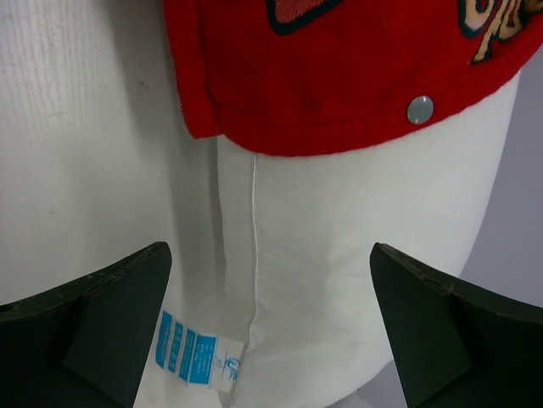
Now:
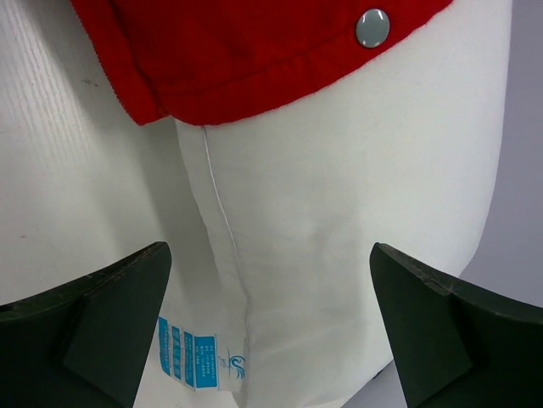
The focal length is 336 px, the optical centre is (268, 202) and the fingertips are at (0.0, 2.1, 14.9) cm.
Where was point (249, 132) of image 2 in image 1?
[298, 167]
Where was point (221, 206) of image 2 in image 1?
[253, 224]
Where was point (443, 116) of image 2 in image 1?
[453, 184]
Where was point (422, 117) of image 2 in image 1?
[438, 182]
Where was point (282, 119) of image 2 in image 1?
[330, 163]
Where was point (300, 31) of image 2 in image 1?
[364, 100]
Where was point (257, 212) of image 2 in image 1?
[287, 234]
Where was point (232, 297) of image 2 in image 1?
[240, 306]
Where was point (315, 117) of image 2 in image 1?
[357, 167]
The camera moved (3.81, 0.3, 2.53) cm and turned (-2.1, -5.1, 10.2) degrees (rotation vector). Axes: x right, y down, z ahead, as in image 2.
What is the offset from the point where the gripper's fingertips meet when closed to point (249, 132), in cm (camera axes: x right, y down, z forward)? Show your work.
Same point in image 1: (298, 167)
Lens distortion: small
Without the rotation = (298, 167) rotated by (2.1, 5.1, -10.2) degrees = (321, 147)
Parallax in x = 321 - 249 = 72 px
Pixels from centre = 321 - 268 = 53 px
Depth = (focal length * move right - pixels from centre * move ahead) / parallax = (336 * 3.81 - 53 * 2.53) / 72 = (1280.16 - 134.09) / 72 = 1146.07 / 72 = 15.9 cm
Right of the camera = (x - centre x) * depth / focal length = (249 - 268) * 15.9 / 336 = -0.9 cm
Down from the camera = (y - centre y) * depth / focal length = (132 - 202) * 15.9 / 336 = -3.3 cm
Offset = (right, down, depth) - fingertips = (-0.9, -3.3, 15.9) - (0.0, 2.1, 14.9) = (-0.9, -5.4, 1.0) cm
Between the fingers? no
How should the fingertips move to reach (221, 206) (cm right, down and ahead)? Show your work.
Same point in image 1: (253, 224)
Lens distortion: small
Without the rotation = (253, 224) rotated by (2.1, 5.1, -10.2) degrees = (286, 211)
Parallax in x = 286 - 221 = 65 px
Pixels from centre = 286 - 268 = 18 px
Depth = (focal length * move right - pixels from centre * move ahead) / parallax = (336 * 3.81 - 18 * 2.53) / 65 = (1280.16 - 45.54) / 65 = 1234.62 / 65 = 19.0 cm
Right of the camera = (x - centre x) * depth / focal length = (221 - 268) * 19.0 / 336 = -2.7 cm
Down from the camera = (y - centre y) * depth / focal length = (206 - 202) * 19.0 / 336 = 0.2 cm
Offset = (right, down, depth) - fingertips = (-2.7, 0.2, 19.0) - (0.0, 2.1, 14.9) = (-2.7, -1.9, 4.1) cm
Between the fingers? no
